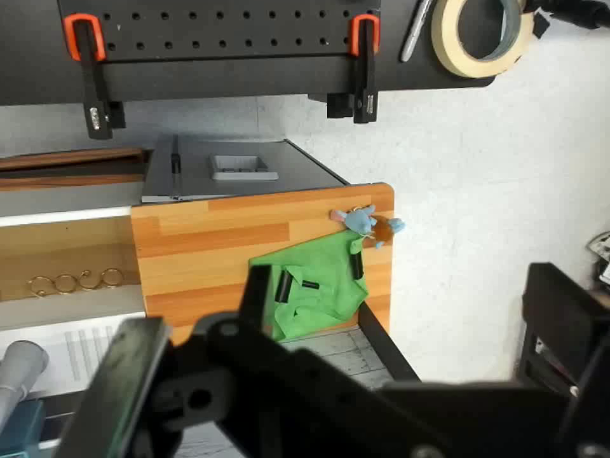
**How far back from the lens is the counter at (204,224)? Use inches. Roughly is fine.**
27 in

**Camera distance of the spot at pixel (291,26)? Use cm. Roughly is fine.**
61 cm

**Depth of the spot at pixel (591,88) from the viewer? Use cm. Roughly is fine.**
140 cm

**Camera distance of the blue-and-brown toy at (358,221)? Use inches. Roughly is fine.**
28 in

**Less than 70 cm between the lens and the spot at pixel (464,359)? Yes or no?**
no

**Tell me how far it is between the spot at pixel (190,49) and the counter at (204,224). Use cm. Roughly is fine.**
24 cm

